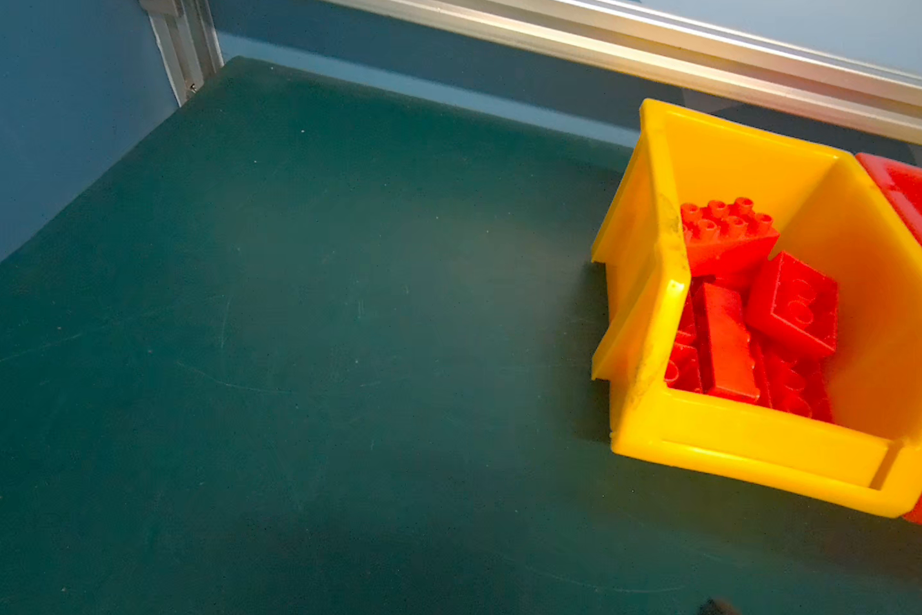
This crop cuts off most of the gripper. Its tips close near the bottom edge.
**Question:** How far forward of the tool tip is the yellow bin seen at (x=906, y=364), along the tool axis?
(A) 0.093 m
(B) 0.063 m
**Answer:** A

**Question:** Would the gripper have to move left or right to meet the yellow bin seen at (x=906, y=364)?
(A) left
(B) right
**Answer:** B

